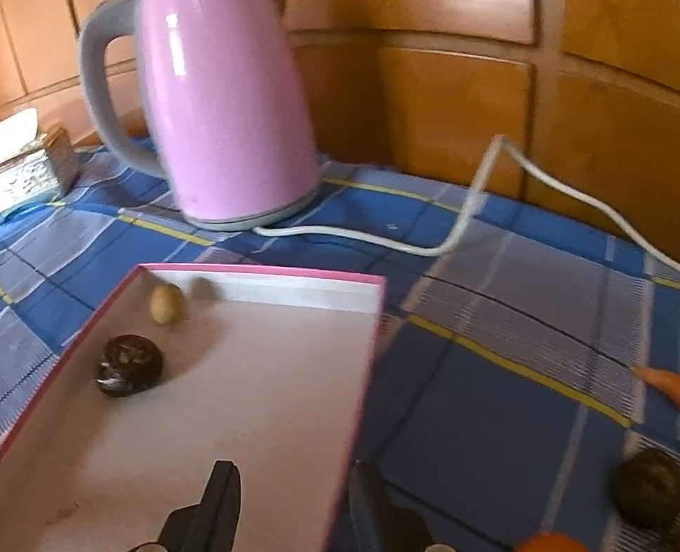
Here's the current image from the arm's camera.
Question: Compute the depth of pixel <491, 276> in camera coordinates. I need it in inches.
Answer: 12.4 in

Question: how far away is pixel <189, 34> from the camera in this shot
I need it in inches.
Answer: 11.3 in

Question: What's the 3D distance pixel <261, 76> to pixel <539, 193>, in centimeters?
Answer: 28.7 cm

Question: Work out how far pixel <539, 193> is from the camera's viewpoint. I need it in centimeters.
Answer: 40.7 cm

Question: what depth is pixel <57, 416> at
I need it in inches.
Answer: 8.4 in

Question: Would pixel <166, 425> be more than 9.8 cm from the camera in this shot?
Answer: yes

